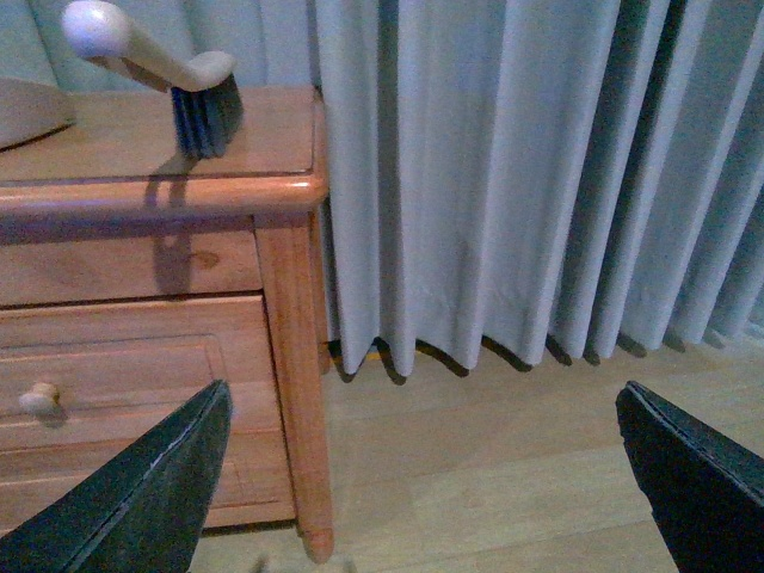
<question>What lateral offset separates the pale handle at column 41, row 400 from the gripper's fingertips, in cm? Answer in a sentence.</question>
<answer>The left/right gap between the gripper fingers and the pale handle at column 41, row 400 measures 28.3 cm left.</answer>
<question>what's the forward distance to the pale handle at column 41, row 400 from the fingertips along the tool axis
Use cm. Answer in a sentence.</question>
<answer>Moving straight along its axis, the tool tip reaches the level of the pale handle at column 41, row 400 after 20.8 cm.</answer>
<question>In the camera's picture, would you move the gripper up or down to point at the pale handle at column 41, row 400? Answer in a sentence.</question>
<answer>In the gripper's camera frame, the direction toward the pale handle at column 41, row 400 is down.</answer>
